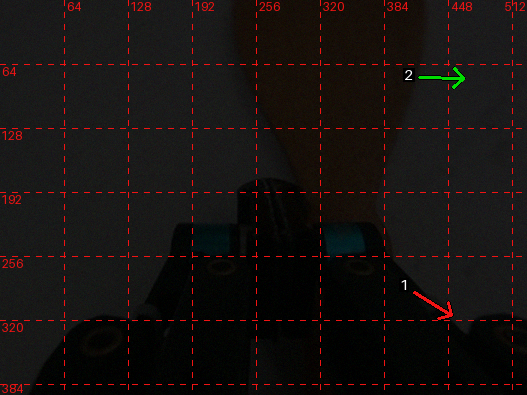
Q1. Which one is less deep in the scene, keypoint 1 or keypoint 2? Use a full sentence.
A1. For keypoint 1 versus keypoint 2, closer to the camera is keypoint 1.

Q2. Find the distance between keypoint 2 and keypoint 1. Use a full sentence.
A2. Keypoint 2 and keypoint 1 are 8.5 centimetres apart.

